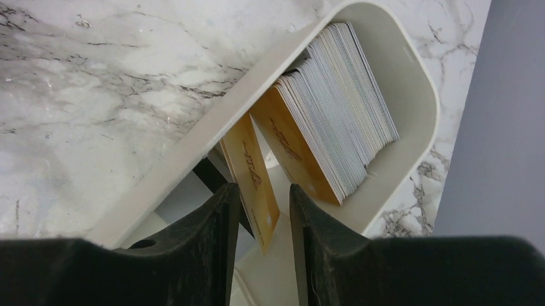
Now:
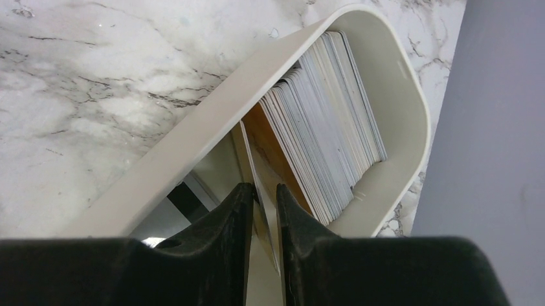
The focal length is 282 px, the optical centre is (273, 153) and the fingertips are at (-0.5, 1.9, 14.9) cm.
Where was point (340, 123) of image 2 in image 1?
[350, 107]
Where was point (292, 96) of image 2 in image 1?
[304, 83]
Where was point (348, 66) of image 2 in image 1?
[356, 54]
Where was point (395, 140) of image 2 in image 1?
[405, 122]
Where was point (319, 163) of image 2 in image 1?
[332, 143]
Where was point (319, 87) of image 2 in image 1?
[328, 74]
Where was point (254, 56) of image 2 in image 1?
[270, 50]
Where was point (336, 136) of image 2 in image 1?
[348, 118]
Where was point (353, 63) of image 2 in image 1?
[361, 51]
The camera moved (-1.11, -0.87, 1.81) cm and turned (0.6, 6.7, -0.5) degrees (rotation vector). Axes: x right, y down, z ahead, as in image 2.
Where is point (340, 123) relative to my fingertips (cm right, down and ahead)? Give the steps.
In image 1: (350, 107)
Lens distortion: small
Without the rotation = (350, 107) rotated by (-0.6, -6.7, 0.5) degrees = (316, 112)
Disparity in x = 316 - 340 = -24 px
Pixels from centre = 316 - 273 = 43 px
Depth = (focal length * move right - pixels from centre * move ahead) / disparity = (282 * (-1.11) - 43 * 1.81) / (-24) = (-313.02 - 77.83) / (-24) = -390.85 / (-24) = 16.3 cm
Right of the camera = (x - centre x) * depth / focal length = (340 - 273) * 16.3 / 282 = 3.9 cm
Down from the camera = (y - centre y) * depth / focal length = (123 - 153) * 16.3 / 282 = -1.7 cm
From the fingertips = (right, down, depth) - fingertips = (3.9, -1.7, 16.3) - (-0.5, 1.9, 14.9) = (4.4, -3.6, 1.4) cm
If I closed now, would that point be between the fingertips? no
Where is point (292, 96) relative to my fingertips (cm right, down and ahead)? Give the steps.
In image 1: (304, 83)
Lens distortion: small
Without the rotation = (304, 83) rotated by (-0.6, -6.7, 0.5) degrees = (271, 87)
Disparity in x = 271 - 292 = -21 px
Pixels from centre = 271 - 273 = -2 px
Depth = (focal length * move right - pixels from centre * move ahead) / disparity = (282 * (-1.11) - (-2) * 1.81) / (-21) = (-313.02 - (-3.62)) / (-21) = -309.4 / (-21) = 14.7 cm
Right of the camera = (x - centre x) * depth / focal length = (292 - 273) * 14.7 / 282 = 1.0 cm
Down from the camera = (y - centre y) * depth / focal length = (96 - 153) * 14.7 / 282 = -3.0 cm
From the fingertips = (right, down, depth) - fingertips = (1.0, -3.0, 14.7) - (-0.5, 1.9, 14.9) = (1.5, -4.9, -0.2) cm
If I closed now, would that point be between the fingertips? no
